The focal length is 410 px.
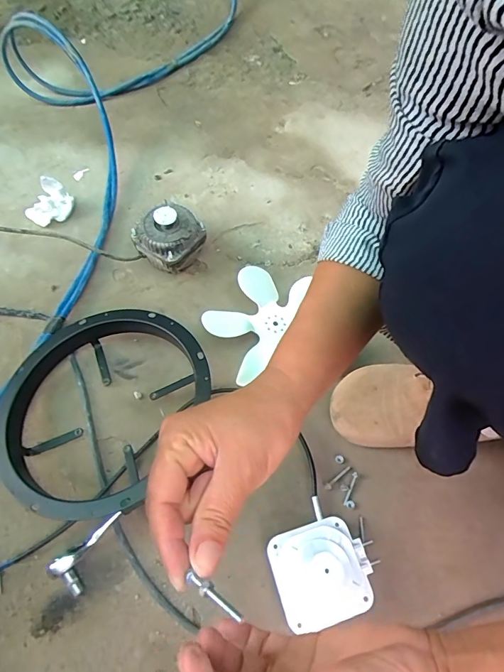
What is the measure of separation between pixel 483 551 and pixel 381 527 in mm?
109

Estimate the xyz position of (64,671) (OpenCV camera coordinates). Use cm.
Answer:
(-17.0, 30.5, 37.6)

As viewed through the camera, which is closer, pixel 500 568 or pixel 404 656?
pixel 404 656

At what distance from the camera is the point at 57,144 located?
0.699 m

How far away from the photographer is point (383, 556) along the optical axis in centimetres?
43.6

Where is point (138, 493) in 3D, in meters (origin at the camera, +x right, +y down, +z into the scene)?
(-0.108, 0.150, 0.395)

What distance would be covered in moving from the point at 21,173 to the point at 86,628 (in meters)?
0.650

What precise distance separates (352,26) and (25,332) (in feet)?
3.043

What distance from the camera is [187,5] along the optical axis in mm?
946

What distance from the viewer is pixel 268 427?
0.248 meters

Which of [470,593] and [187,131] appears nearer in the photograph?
[470,593]

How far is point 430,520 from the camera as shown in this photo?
1.499 ft

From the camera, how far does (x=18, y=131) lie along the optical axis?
0.704 meters

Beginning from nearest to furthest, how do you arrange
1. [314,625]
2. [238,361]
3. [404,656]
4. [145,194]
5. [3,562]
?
[404,656] → [314,625] → [3,562] → [238,361] → [145,194]

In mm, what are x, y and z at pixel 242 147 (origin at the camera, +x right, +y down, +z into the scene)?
(-17, -325, 712)

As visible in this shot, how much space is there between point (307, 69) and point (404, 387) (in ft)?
2.255

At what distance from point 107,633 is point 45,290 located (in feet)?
1.384

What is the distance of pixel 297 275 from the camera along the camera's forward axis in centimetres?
61.6

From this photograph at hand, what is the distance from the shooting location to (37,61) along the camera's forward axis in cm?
78.7

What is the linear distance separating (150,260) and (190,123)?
1.030 ft

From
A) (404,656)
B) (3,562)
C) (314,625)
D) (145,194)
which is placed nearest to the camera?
(404,656)

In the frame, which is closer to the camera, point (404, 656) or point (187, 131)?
point (404, 656)

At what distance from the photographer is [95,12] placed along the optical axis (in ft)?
2.936
